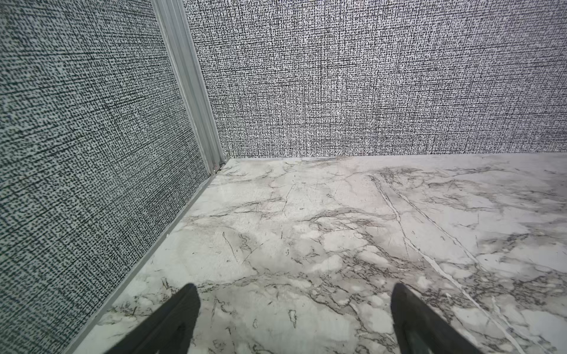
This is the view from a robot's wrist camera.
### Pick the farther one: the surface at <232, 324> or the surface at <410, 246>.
the surface at <410, 246>

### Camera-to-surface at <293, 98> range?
46.2 cm

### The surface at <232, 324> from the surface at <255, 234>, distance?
11.0 cm

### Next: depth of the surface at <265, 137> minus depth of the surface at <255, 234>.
22.4 cm

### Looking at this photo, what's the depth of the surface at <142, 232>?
33.7 cm

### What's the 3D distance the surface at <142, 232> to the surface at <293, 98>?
39.2 cm

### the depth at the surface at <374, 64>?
41.1 cm

